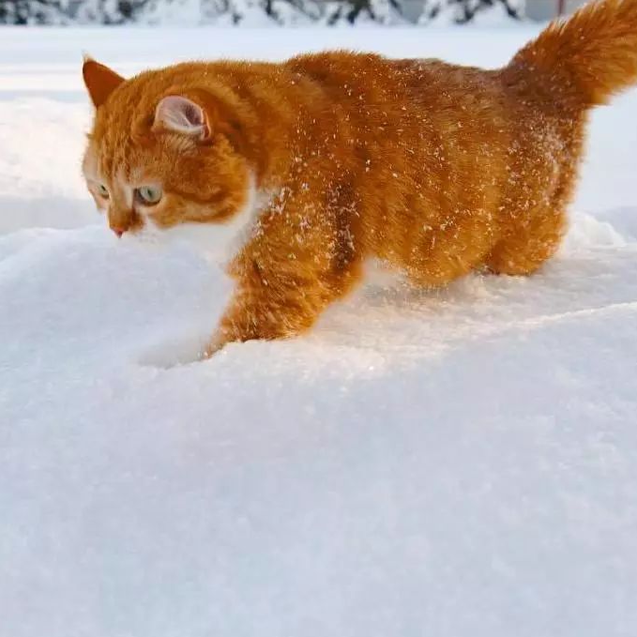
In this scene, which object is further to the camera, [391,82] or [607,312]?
[391,82]

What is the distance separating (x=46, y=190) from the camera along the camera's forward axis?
2.30 metres

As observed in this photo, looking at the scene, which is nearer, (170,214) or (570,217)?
(170,214)

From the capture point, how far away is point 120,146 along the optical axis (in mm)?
1291

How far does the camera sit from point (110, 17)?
55.1 feet

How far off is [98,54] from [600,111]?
4.30m

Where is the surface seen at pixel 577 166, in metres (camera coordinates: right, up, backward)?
(0.47, 0.28, -1.61)

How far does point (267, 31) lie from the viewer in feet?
37.2

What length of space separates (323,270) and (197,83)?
1.15ft

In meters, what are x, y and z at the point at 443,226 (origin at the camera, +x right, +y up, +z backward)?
(0.20, 0.15, -1.40)

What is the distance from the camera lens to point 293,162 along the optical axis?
4.12ft

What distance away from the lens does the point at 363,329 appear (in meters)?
1.29

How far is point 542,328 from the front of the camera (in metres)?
1.11

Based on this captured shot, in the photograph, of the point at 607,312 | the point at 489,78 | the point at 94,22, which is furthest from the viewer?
the point at 94,22

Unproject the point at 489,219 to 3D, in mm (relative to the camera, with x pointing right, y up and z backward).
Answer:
(282, 164, -1458)

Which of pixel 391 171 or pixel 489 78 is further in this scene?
pixel 489 78

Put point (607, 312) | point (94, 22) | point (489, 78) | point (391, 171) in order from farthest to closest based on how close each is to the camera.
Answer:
1. point (94, 22)
2. point (489, 78)
3. point (391, 171)
4. point (607, 312)

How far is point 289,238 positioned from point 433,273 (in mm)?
306

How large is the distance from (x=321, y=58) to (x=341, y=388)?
0.71 metres

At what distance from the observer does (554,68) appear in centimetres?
161

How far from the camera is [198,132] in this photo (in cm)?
123

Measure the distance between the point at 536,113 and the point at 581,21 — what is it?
0.69ft

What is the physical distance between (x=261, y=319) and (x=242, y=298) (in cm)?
5
